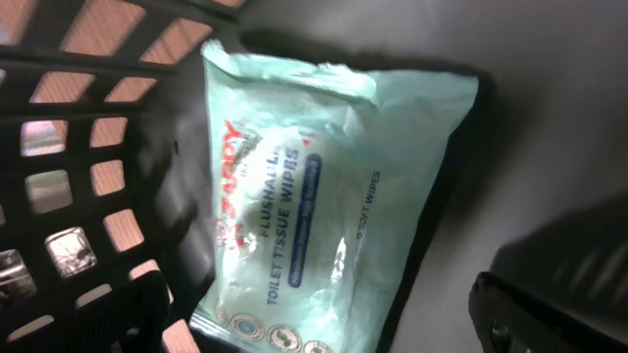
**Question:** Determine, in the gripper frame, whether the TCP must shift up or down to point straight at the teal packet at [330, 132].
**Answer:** up

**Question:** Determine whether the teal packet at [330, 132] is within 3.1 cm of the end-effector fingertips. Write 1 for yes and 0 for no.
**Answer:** 0

